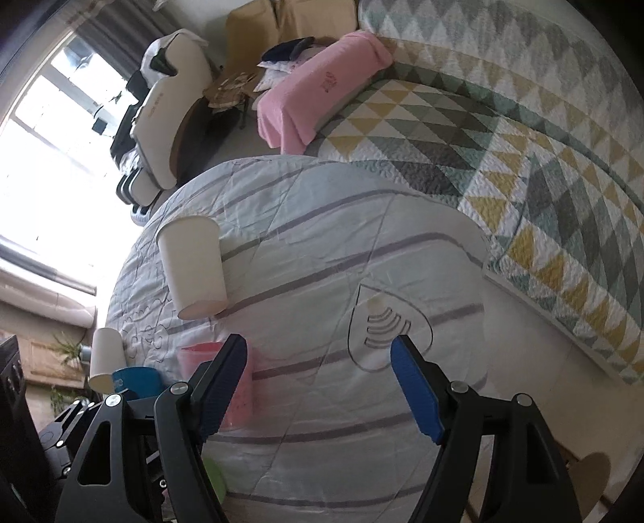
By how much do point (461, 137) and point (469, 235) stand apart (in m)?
0.555

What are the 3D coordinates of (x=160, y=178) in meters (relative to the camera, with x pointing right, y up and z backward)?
(-0.991, 0.610, -1.252)

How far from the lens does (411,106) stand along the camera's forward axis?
65.9cm

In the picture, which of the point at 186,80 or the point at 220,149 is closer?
the point at 186,80

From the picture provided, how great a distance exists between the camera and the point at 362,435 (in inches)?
6.10

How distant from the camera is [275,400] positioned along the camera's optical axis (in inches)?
7.38

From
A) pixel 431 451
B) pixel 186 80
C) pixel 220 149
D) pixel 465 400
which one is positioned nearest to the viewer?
pixel 465 400

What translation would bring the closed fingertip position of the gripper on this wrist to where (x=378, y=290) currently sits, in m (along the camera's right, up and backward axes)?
(0.045, 0.025, -0.057)

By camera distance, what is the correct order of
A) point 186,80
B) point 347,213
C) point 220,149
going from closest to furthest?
point 347,213 < point 186,80 < point 220,149

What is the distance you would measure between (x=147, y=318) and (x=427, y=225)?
0.355m

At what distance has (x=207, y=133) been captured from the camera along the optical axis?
57.15 inches

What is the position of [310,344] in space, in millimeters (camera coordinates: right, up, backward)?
(-6, -55, -192)

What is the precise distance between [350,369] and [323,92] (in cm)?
80.7

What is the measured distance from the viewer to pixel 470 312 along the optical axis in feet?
0.533

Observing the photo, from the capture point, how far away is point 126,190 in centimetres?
124.9

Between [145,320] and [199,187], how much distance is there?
0.673 feet

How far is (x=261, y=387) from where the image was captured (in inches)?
7.69

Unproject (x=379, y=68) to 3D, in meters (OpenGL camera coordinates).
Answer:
(0.244, 0.820, -0.709)

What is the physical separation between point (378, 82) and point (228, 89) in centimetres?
101.5

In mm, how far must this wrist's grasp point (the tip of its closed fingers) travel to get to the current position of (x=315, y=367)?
66

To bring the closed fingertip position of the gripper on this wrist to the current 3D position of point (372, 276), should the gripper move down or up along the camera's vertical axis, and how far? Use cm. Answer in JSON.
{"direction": "up", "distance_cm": 3.5}

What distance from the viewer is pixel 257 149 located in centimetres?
142.6

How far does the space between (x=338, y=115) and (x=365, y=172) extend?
671 millimetres

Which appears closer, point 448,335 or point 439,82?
point 448,335

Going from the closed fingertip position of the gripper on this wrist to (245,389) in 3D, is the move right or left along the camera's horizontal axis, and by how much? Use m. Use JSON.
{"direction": "left", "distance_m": 0.061}

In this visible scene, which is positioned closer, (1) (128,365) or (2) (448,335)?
(2) (448,335)

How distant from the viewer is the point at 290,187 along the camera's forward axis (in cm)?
25.2
